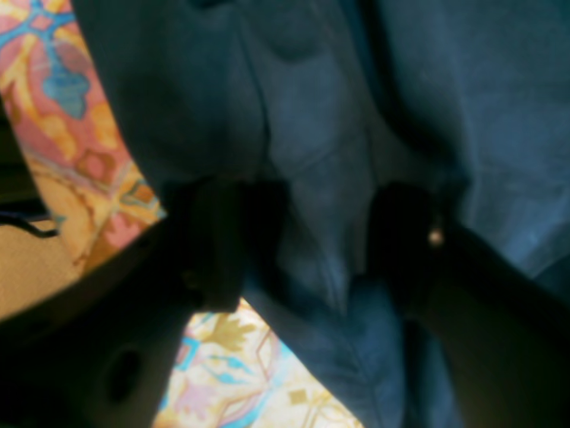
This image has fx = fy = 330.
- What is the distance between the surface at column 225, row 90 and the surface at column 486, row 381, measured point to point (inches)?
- 4.0 in
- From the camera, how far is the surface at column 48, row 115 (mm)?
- 114 mm
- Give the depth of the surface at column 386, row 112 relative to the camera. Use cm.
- 10.2 cm
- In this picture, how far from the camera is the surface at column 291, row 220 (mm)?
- 105 mm
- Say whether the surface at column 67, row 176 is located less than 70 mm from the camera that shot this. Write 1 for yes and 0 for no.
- 0
